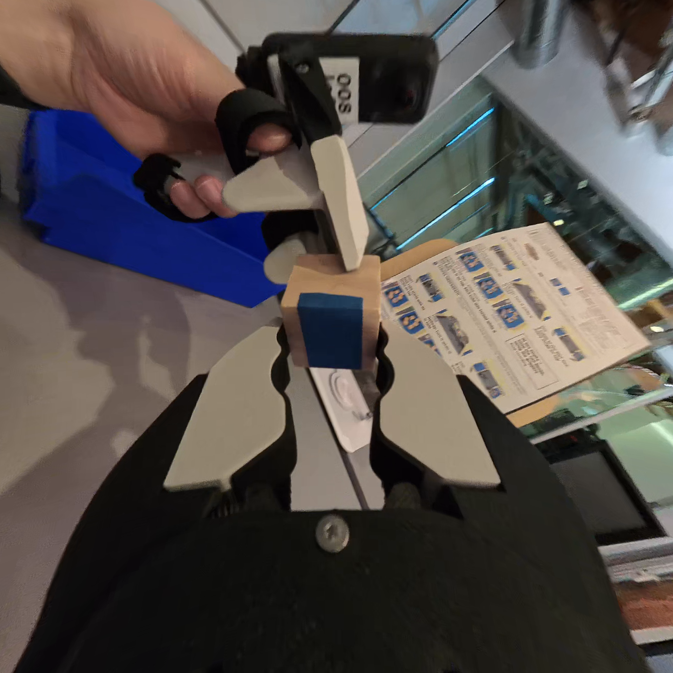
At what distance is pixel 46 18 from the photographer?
12.3 centimetres

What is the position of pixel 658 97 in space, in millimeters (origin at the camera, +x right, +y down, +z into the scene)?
(2088, -1549, 1831)

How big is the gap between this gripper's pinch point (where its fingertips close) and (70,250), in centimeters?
31.0

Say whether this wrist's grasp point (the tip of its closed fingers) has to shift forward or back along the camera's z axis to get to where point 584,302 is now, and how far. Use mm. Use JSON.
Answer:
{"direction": "forward", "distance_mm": 345}

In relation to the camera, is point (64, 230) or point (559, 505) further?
point (64, 230)

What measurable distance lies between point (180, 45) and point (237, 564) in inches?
7.80

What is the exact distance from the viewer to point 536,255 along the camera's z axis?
0.520 metres

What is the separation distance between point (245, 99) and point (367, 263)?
9.0 cm

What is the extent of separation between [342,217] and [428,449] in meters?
0.093

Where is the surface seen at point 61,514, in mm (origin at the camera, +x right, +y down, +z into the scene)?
(-184, 119, 189)

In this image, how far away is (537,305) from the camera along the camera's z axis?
18.56 inches

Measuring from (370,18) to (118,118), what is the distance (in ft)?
11.100

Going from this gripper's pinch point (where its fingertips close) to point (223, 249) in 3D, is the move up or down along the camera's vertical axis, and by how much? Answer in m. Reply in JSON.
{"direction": "up", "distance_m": 0.099}

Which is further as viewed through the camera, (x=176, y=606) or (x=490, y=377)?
(x=490, y=377)

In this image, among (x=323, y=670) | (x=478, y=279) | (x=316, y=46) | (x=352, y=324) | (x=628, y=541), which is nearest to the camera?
(x=323, y=670)

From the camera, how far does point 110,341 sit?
27.3cm

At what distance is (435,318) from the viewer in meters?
0.475

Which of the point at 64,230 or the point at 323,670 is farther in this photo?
the point at 64,230

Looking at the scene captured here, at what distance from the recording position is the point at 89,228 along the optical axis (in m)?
0.269

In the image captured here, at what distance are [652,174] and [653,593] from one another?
2894 mm

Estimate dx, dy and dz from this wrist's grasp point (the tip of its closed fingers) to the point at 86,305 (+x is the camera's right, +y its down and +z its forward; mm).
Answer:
(-239, -23, 126)

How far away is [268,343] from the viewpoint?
10.9 cm

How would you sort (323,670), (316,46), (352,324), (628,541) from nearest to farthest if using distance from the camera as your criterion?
1. (323,670)
2. (352,324)
3. (316,46)
4. (628,541)

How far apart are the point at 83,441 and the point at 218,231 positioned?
41.9 centimetres

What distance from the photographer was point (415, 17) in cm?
247.9

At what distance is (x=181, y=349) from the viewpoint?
33.3 centimetres

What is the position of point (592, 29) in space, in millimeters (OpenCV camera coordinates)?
(2131, -2553, 2349)
